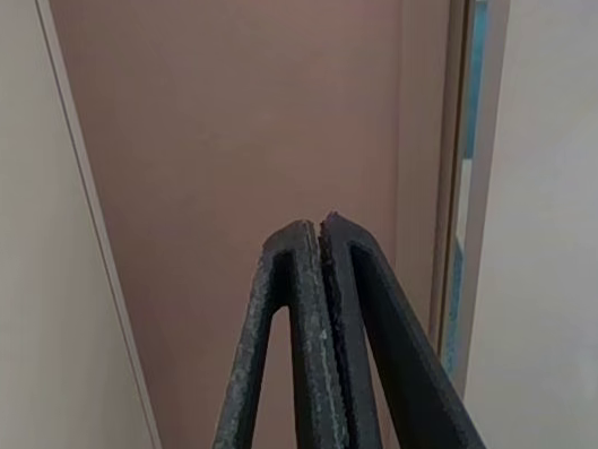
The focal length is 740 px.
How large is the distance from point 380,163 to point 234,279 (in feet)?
0.60

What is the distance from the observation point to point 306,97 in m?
0.64

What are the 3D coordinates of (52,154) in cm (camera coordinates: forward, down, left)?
(49.8, -4.7, 16.9)

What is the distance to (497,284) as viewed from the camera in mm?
621

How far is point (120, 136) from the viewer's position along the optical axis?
0.65m

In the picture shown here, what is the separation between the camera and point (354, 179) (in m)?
0.68

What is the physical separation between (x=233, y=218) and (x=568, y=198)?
29.3 centimetres

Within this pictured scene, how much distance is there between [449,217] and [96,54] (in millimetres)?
327

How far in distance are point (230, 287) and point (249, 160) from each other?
141 millimetres

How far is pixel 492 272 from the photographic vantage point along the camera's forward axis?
2.008 feet

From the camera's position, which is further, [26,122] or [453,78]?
[453,78]

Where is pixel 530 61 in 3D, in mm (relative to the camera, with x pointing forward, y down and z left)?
(528, -111, -159)

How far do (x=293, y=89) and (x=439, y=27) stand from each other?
12.7 centimetres

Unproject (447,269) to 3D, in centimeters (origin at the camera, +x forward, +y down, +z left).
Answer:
(65.8, 4.1, -13.0)

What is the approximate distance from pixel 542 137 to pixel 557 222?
0.07 metres

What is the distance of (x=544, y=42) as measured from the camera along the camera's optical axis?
0.52m

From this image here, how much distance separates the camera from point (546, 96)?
0.54 meters

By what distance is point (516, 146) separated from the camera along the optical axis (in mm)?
559

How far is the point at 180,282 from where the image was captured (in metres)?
0.73
